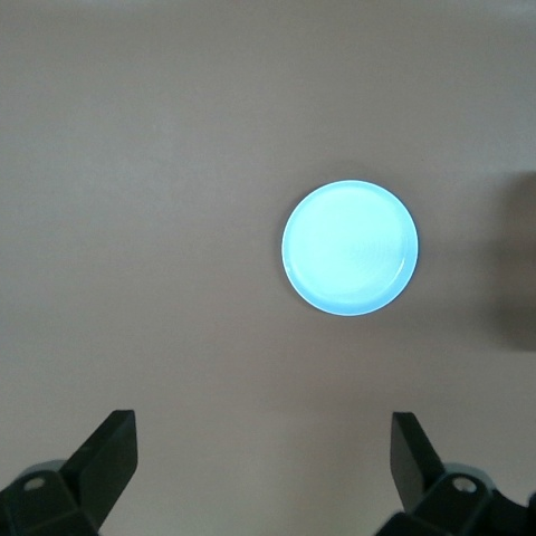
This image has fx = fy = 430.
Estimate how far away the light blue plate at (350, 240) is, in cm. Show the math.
Physical span ~ 18.7 cm
Edge pixels: (350, 180), (350, 315)
Apparent span = 315 - 180 = 135 px
Distance from the camera = focal length * physical span / apparent span = 430 * 18.7 / 135 = 59.6 cm
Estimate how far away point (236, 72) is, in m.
0.580
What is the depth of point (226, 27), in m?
0.572
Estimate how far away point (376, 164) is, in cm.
59.5
